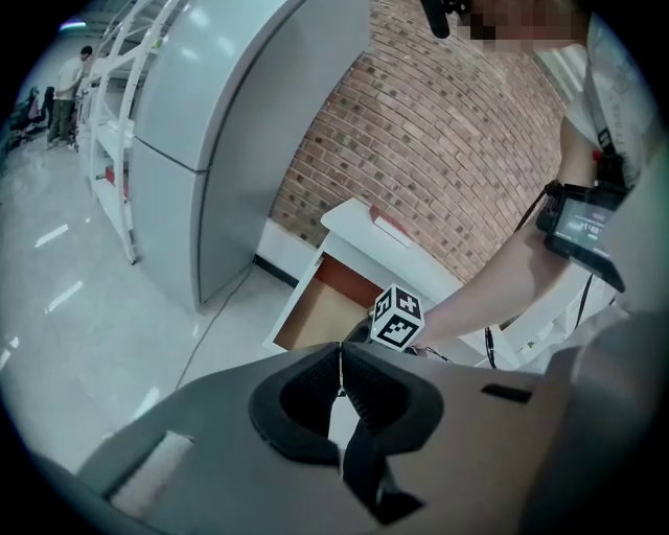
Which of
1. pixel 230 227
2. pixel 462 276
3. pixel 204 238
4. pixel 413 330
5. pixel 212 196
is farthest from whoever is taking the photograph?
pixel 462 276

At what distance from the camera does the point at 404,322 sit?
0.22 m

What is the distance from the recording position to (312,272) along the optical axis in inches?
16.23

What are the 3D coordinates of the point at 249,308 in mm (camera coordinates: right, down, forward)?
(-514, 258, 828)

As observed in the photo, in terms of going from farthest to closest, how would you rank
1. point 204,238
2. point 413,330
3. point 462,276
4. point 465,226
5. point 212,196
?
1. point 462,276
2. point 465,226
3. point 204,238
4. point 212,196
5. point 413,330

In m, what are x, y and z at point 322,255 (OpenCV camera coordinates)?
(-0.043, -0.025, 0.433)

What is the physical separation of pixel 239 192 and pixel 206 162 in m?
0.23

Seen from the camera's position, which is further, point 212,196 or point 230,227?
point 230,227

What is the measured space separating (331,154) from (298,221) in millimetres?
432

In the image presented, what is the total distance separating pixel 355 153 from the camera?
2.337ft

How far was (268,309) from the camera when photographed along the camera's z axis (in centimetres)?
89.7

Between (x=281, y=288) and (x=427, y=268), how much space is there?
90.7cm

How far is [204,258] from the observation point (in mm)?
516

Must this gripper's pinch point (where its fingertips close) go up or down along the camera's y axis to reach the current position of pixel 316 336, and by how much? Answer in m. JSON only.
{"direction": "down", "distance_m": 0.148}

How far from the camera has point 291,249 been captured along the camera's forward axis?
1.01m

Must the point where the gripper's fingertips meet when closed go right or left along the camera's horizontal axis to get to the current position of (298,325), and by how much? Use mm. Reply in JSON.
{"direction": "left", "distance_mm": 115}

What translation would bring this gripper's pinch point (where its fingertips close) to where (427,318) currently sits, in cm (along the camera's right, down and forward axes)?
(14.5, 3.9, 13.3)

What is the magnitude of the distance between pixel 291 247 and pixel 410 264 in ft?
2.57

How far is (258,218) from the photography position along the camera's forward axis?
2.621 ft

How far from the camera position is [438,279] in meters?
0.53

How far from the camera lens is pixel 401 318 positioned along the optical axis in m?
0.22

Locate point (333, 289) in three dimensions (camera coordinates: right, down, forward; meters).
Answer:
(-0.013, 0.088, 0.536)

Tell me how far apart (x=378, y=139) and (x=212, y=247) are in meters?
0.91

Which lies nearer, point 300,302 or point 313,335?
point 313,335

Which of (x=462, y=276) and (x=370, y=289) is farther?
(x=462, y=276)

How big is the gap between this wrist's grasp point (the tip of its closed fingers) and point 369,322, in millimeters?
227

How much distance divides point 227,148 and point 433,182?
2.973 feet
